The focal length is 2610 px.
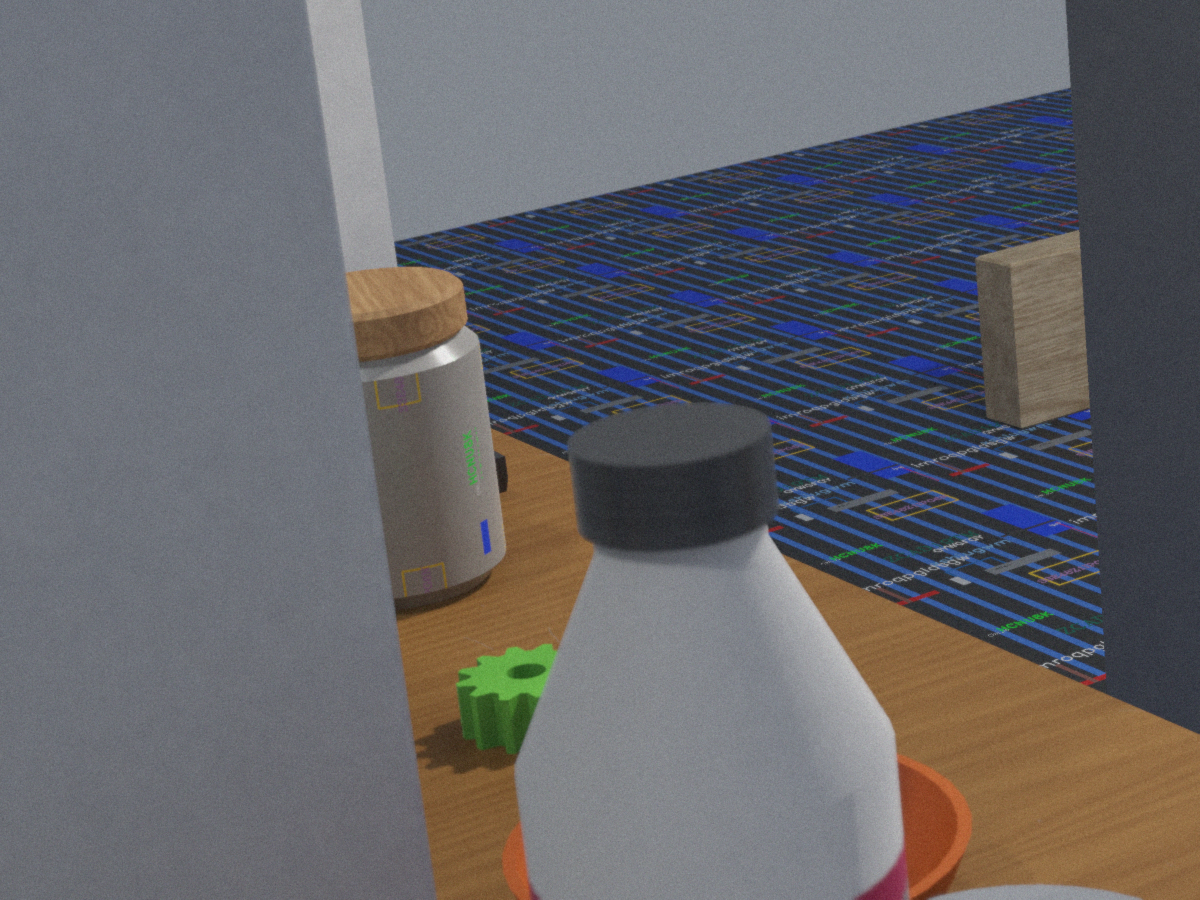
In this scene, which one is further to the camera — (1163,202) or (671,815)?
(1163,202)

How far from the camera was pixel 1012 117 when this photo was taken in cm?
597.6

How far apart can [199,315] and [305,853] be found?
0.095 meters

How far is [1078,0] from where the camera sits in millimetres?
1973

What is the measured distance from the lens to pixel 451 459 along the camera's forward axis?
0.798m

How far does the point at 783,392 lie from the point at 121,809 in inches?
144.01

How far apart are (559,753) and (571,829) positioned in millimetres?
11

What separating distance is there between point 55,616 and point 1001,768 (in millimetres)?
305

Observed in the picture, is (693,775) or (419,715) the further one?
(419,715)

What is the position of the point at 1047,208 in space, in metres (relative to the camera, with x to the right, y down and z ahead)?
(0.867, -0.468, 5.063)

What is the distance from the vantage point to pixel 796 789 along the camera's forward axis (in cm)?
37.4

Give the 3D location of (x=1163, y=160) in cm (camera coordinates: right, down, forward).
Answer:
(41.7, -21.4, 193.3)

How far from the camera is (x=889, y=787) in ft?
1.274

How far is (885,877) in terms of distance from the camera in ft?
1.273

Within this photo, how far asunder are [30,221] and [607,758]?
4.76 inches

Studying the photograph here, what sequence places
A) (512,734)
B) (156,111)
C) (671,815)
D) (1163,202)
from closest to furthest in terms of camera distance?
(671,815)
(156,111)
(512,734)
(1163,202)

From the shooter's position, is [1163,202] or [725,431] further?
[1163,202]

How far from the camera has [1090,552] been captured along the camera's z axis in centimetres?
324.3

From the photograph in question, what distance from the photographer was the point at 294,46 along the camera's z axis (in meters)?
0.408

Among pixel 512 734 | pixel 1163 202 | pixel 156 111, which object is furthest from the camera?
pixel 1163 202

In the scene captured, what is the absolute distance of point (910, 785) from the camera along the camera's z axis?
58.3 centimetres

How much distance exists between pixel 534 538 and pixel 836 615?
13.4 cm

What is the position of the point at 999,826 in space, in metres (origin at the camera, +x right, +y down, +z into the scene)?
(0.095, 0.089, 0.621)
